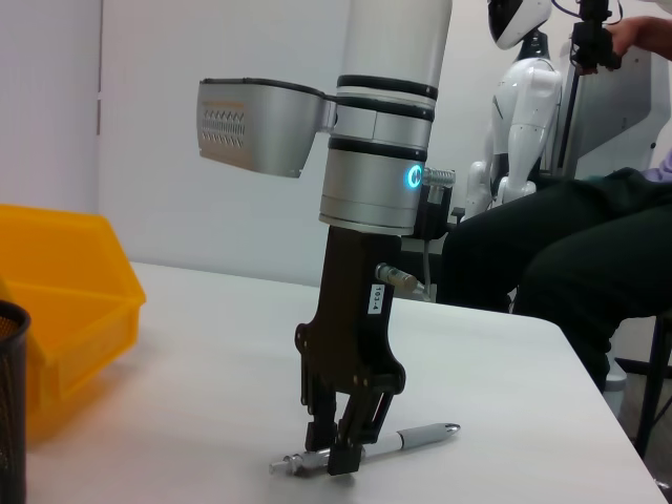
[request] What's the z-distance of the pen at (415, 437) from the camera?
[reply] About 0.439 meters
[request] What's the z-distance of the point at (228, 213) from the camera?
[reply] About 0.821 meters
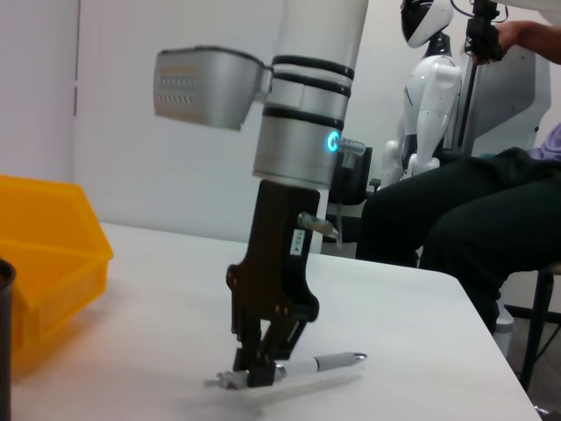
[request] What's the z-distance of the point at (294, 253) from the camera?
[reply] About 0.342 meters
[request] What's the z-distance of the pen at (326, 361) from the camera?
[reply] About 0.426 meters
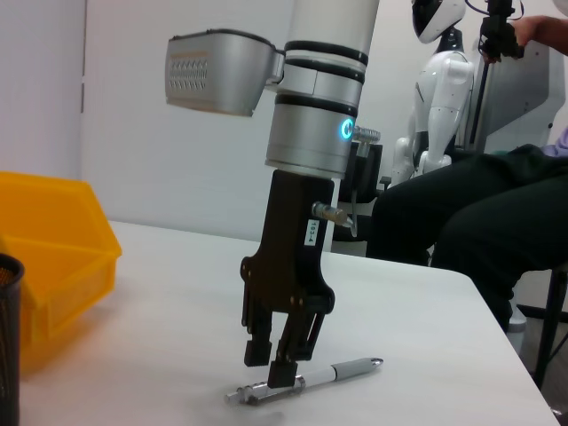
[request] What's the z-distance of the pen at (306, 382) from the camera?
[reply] About 0.417 meters
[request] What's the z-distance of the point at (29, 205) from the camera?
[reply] About 0.495 meters
